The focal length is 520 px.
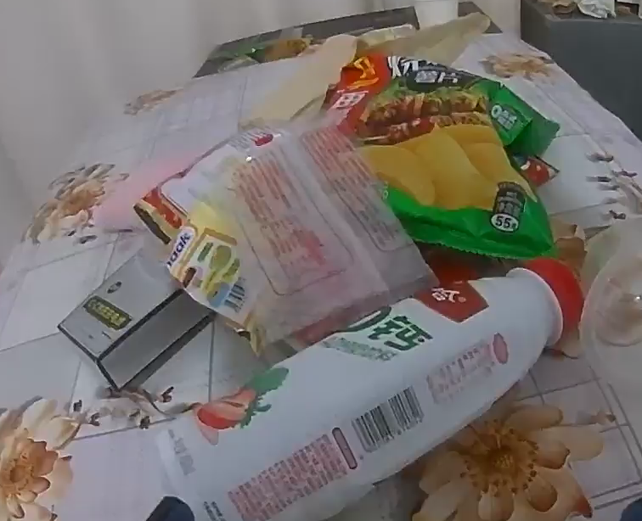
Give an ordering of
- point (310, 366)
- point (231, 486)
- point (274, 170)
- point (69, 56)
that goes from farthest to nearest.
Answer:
point (69, 56), point (274, 170), point (310, 366), point (231, 486)

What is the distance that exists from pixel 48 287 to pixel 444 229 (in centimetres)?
33.7

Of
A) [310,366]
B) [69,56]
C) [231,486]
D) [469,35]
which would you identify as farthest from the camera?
[69,56]

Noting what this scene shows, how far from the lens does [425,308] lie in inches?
8.16

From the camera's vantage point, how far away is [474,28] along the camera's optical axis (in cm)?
40.6

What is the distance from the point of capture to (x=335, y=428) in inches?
6.86

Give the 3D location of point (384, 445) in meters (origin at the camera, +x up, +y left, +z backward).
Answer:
(-0.066, -0.022, -0.179)

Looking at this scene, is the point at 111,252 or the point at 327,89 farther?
the point at 111,252

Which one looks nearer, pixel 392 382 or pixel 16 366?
pixel 392 382

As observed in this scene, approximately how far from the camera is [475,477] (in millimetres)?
204

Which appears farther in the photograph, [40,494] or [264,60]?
[264,60]

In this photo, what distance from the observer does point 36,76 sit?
1011 mm

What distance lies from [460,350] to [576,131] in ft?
1.022

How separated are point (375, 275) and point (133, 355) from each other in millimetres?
147

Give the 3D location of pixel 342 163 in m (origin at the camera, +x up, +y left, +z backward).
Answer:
(0.050, -0.010, -0.266)

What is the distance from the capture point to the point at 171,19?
1.015 metres

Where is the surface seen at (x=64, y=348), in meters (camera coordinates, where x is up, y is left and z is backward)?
(-0.053, 0.185, -0.339)

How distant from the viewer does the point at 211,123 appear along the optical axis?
593 mm

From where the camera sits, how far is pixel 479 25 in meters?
0.405

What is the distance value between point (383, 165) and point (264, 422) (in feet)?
0.520

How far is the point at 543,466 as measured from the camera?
0.200 meters

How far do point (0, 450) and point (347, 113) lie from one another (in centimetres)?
30.4

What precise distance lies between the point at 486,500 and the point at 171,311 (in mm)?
195
